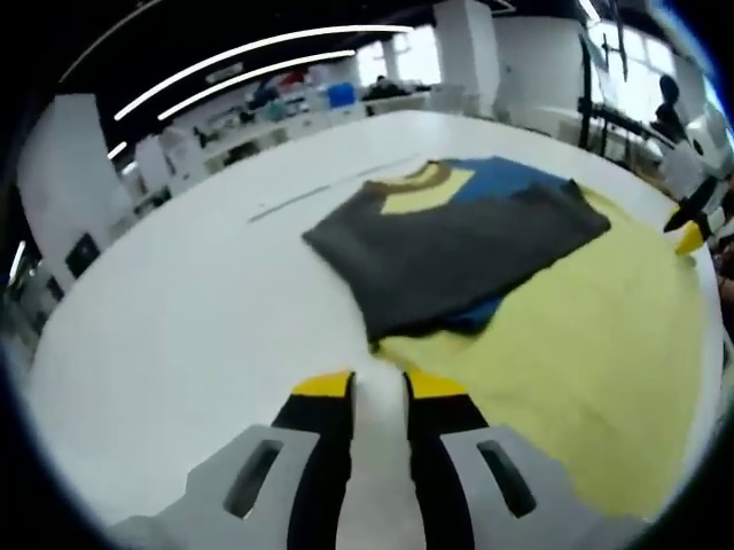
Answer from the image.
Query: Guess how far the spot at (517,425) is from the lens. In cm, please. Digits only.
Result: 8.6
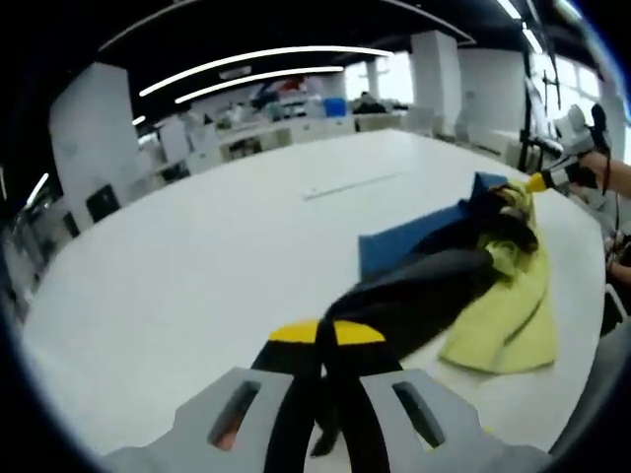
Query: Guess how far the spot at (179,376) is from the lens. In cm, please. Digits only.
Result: 13.9
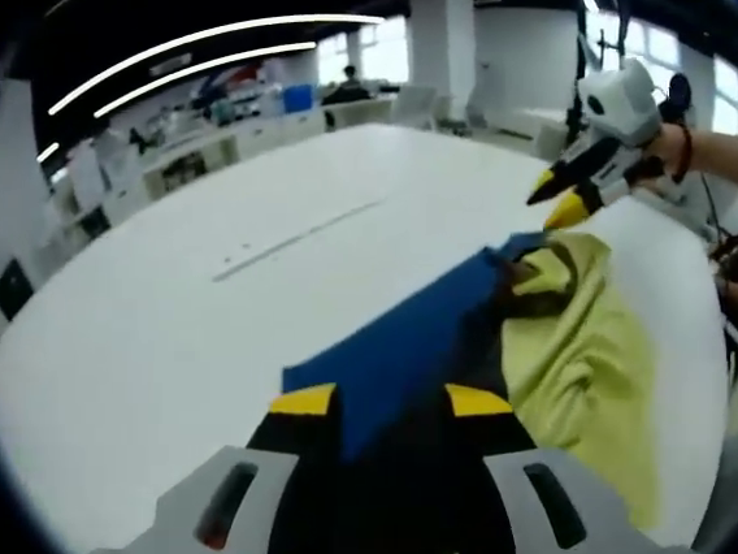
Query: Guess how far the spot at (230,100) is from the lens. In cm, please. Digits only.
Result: 422.8
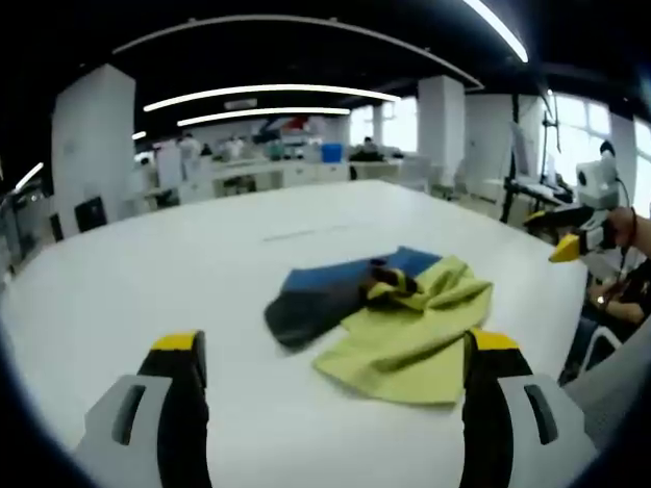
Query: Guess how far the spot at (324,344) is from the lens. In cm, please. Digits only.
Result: 23.6
